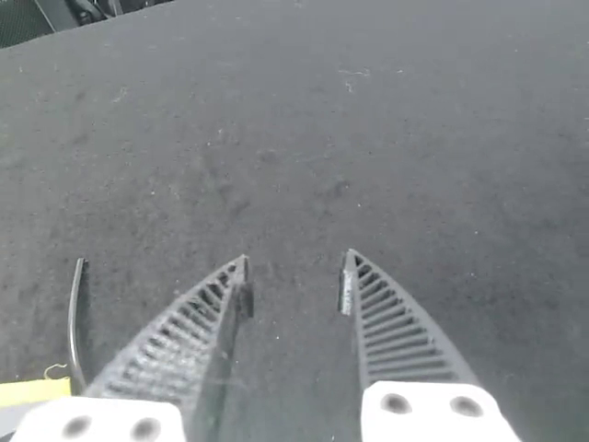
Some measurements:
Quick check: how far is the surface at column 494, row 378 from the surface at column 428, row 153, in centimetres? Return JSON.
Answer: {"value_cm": 12.8}
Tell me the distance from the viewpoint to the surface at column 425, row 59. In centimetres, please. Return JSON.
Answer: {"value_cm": 29.7}
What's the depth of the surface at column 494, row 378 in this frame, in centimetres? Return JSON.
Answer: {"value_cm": 17.8}
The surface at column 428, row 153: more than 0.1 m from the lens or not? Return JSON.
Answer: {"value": true}
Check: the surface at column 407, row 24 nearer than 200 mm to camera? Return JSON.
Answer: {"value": false}
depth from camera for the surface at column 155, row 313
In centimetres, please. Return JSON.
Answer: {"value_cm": 21.4}
